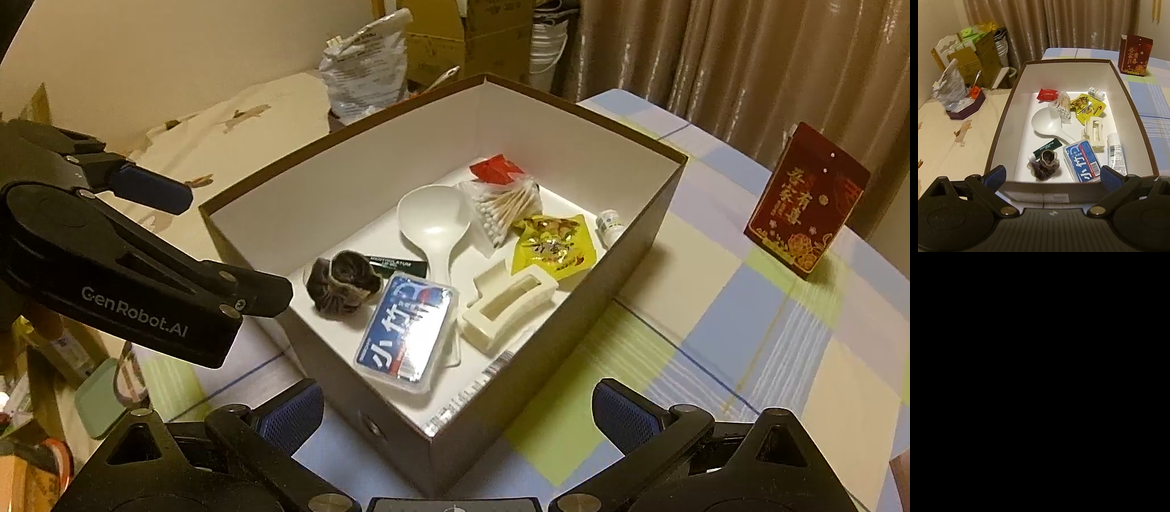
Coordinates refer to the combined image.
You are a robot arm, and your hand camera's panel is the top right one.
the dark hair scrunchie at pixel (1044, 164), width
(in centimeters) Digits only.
6.3
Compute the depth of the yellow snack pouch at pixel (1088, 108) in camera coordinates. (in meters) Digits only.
0.410
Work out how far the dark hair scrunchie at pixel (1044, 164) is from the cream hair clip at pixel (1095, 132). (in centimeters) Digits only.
14.6
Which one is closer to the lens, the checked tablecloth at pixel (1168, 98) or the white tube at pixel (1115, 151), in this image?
white tube
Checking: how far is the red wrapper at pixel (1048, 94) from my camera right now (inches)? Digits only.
17.6
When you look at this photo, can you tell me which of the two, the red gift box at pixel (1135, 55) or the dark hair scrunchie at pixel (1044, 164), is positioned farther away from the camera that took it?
red gift box
